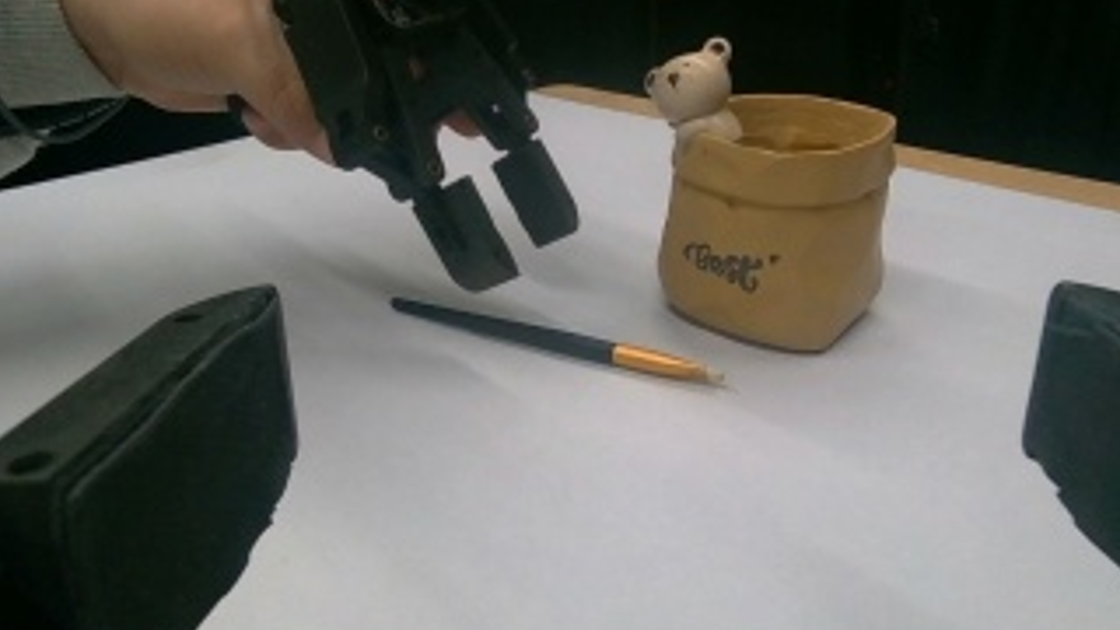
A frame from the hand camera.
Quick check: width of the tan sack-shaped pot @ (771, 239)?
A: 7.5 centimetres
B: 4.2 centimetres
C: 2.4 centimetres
A: 7.5 centimetres

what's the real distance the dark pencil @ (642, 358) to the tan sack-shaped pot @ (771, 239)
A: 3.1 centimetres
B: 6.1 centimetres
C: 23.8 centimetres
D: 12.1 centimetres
B: 6.1 centimetres

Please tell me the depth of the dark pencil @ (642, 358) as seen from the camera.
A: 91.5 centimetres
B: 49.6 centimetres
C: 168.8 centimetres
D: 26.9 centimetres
D: 26.9 centimetres

